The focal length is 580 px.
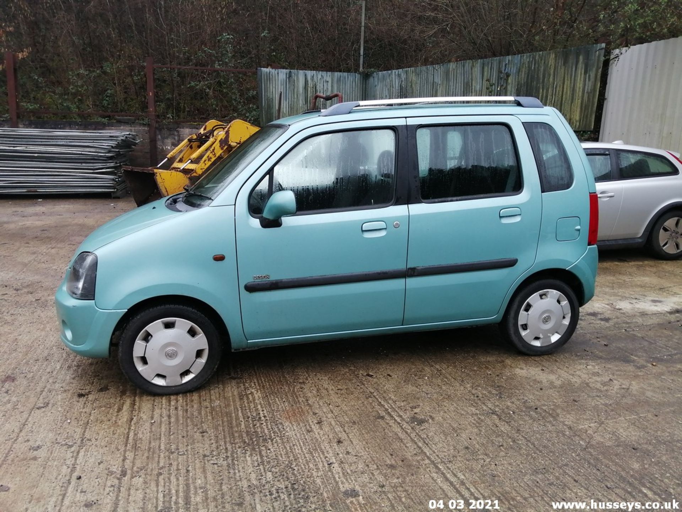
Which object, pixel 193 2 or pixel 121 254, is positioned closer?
pixel 121 254

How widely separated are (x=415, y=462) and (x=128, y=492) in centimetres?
149

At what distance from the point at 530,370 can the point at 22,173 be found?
11903 millimetres

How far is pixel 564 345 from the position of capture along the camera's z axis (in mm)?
4672

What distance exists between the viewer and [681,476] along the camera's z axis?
3012 millimetres

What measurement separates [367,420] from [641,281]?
4.60 metres

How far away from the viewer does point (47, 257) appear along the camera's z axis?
759cm

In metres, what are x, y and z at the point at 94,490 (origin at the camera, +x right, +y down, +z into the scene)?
(-1.23, 1.17, 2.89)

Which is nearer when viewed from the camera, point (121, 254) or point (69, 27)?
point (121, 254)

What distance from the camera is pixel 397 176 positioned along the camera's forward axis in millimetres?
4039

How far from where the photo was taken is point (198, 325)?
3.80 metres

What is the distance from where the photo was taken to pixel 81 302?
3645 mm

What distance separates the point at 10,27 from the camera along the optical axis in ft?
58.4

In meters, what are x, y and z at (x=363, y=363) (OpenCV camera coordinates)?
(0.18, 0.83, 4.45)

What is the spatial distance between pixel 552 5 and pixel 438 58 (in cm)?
361

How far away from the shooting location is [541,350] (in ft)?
14.9

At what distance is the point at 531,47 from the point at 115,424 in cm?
1222

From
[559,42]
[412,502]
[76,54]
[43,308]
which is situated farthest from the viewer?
[76,54]

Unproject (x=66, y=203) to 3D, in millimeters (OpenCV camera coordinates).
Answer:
(-5830, -1122, 12312)

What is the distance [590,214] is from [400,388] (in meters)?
1.94

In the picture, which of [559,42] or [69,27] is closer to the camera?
[559,42]

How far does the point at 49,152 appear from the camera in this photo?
12609mm

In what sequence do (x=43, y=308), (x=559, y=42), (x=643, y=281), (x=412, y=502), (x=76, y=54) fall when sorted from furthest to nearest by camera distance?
(x=76, y=54)
(x=559, y=42)
(x=643, y=281)
(x=43, y=308)
(x=412, y=502)
